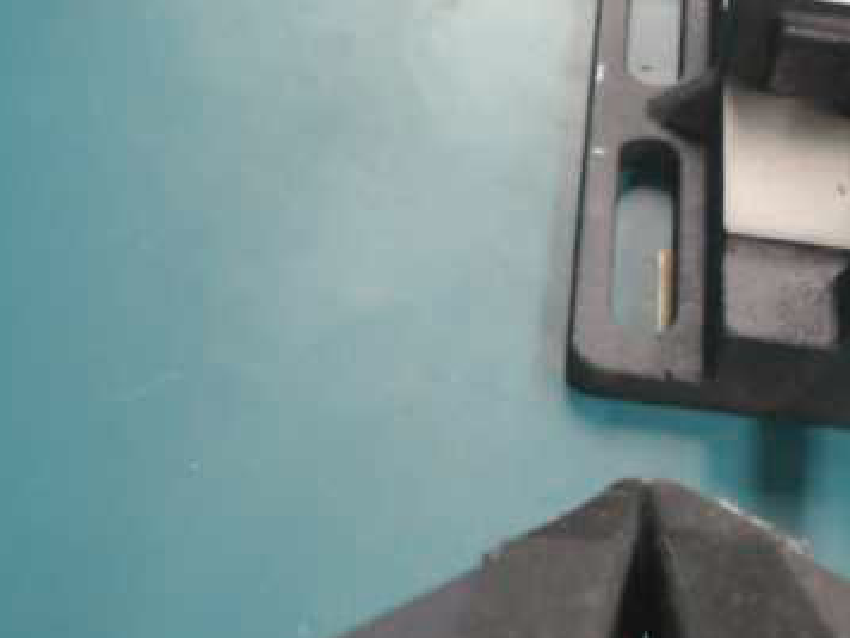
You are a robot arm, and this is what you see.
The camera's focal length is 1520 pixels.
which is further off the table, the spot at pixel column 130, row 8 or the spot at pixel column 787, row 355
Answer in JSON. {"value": "spot at pixel column 787, row 355"}
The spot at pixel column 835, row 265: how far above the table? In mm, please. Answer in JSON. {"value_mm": 27}
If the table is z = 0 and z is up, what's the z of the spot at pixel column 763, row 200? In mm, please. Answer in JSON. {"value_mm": 29}
